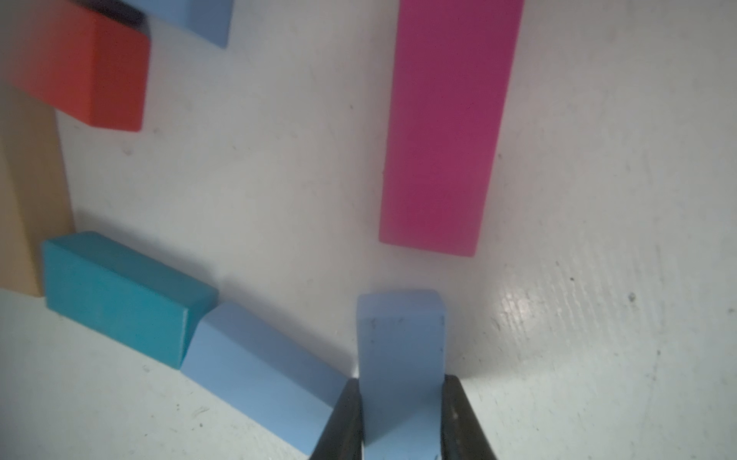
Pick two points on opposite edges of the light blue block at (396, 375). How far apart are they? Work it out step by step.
Actual size ≈ 2.5 cm
Opposite edges: (359, 375), (444, 375)
Size in the image = 444 − 359 = 85 px
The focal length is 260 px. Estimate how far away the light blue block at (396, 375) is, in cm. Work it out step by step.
Depth = focal length × actual size / size in the image = 260 × 2.5 / 85 = 7.6 cm
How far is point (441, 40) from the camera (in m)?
0.063
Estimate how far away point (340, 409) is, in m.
0.075
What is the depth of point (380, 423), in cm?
7.9
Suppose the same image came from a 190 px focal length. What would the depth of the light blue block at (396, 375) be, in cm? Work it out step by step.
Depth = focal length × actual size / size in the image = 190 × 2.5 / 85 = 5.6 cm
